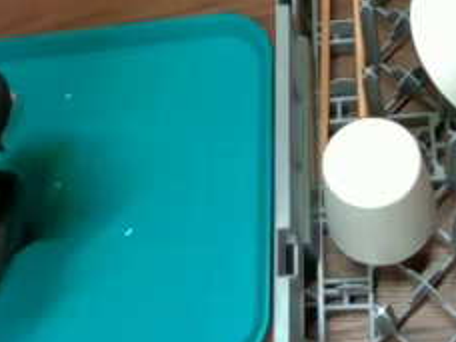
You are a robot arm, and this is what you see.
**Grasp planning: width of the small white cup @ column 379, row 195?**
63 mm

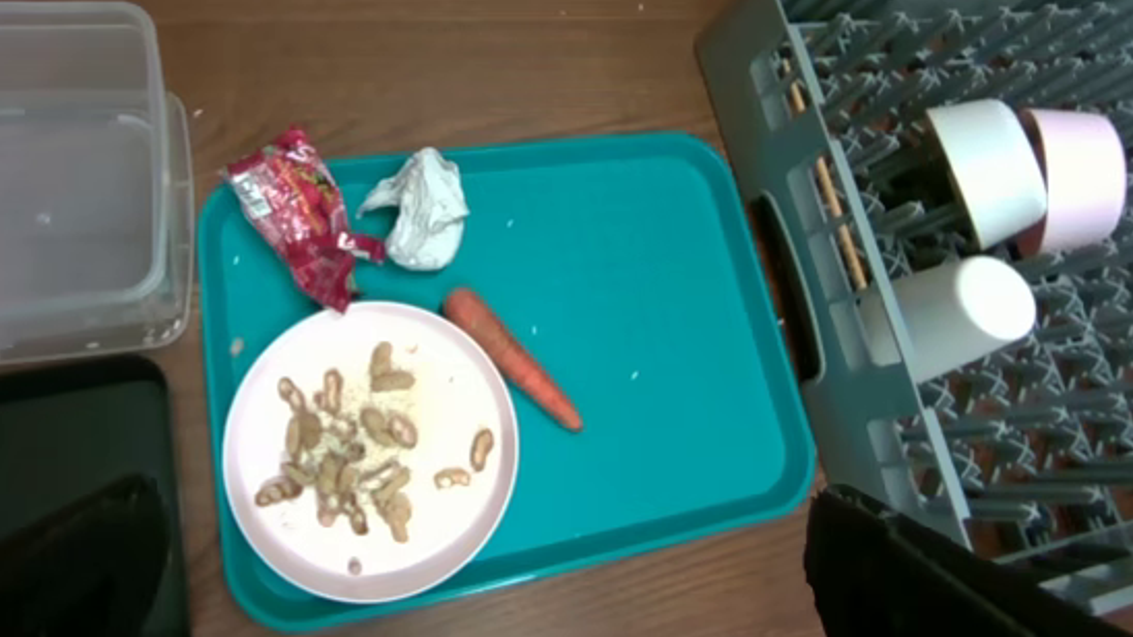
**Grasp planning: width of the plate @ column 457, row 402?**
187 mm

